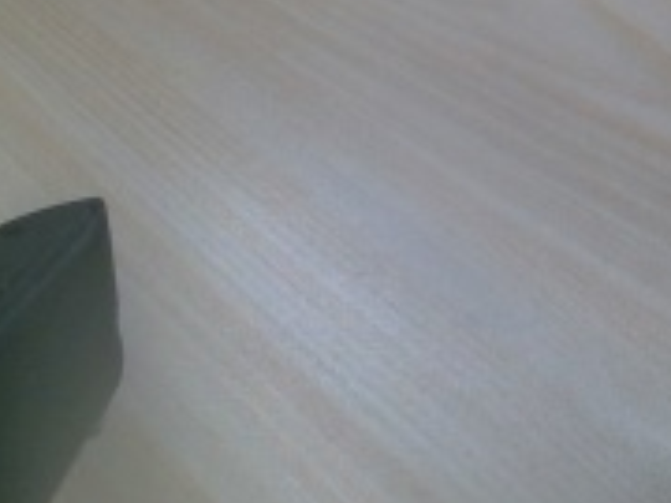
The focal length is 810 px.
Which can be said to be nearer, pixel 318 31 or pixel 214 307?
pixel 214 307

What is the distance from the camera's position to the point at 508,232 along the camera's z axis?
0.17 m

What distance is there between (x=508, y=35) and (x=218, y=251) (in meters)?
0.09

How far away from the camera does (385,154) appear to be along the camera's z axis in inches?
7.16

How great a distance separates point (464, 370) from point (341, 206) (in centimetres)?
4.5

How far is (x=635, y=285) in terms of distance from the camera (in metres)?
0.16

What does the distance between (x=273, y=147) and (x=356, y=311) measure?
4.5 cm

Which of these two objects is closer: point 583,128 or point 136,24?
point 583,128

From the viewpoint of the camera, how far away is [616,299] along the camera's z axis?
0.16m

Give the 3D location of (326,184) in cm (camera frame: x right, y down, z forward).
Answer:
(-0.2, -1.5, 18.1)

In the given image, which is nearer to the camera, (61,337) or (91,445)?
(61,337)

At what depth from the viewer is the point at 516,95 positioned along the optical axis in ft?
0.60

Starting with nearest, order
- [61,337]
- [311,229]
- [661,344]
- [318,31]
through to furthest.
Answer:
[61,337], [661,344], [311,229], [318,31]

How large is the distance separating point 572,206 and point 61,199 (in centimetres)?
11.5

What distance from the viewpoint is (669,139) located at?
6.75 inches

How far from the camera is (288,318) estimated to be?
6.62 inches

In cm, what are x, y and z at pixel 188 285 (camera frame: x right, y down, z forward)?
(-3.0, 0.7, 17.5)

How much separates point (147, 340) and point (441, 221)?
65 mm

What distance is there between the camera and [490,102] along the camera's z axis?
0.18 m

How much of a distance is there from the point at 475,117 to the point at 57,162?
0.322 ft

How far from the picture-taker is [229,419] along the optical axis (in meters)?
0.16

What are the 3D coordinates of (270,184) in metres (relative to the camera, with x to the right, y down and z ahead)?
(-0.014, -0.015, 0.183)

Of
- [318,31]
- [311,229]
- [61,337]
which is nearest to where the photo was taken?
[61,337]
